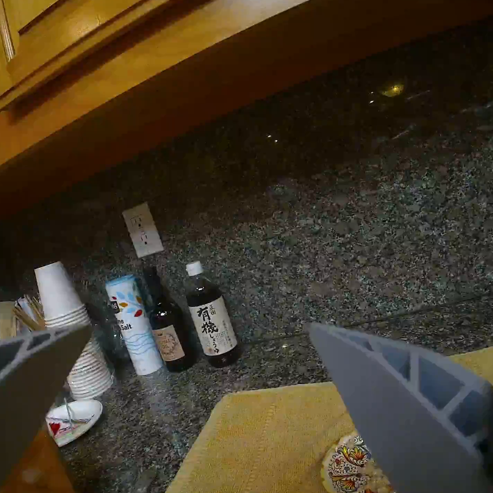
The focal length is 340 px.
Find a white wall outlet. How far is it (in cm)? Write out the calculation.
Pixel: (139, 220)
Edge pixels: (134, 207), (151, 253)
Span in pixels = sqrt((151 - 134)**2 + (253 - 207)**2) = 49 px
Real span ~ 10.9 cm
Depth = focal length * real span / span in pixels = 340 * 10.9 / 49 = 75.6 cm
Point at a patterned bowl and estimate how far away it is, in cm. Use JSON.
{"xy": [358, 485], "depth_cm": 26.8}
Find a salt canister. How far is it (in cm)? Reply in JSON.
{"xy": [124, 297], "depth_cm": 70.1}
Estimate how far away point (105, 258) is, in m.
0.786
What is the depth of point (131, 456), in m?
0.440
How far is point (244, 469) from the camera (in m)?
0.347
